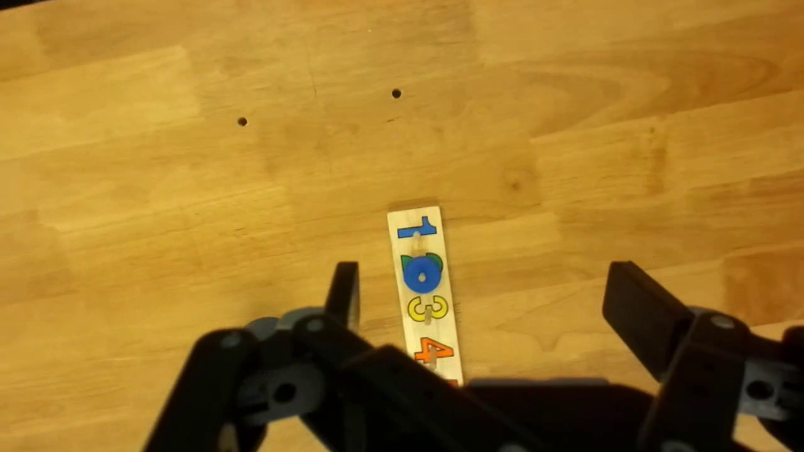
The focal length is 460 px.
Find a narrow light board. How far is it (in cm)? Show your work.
Location: (414, 225)
Edges: (400, 302), (451, 295)
Apparent span = √((451 - 400)² + (302 - 295)²) = 51 px
Physical span ≈ 5.4 cm
Distance = focal length × physical span / apparent span = 460 × 5.4 / 51 = 48.7 cm
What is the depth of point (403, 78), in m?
0.453
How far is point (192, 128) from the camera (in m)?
0.474
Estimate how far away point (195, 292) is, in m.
0.501
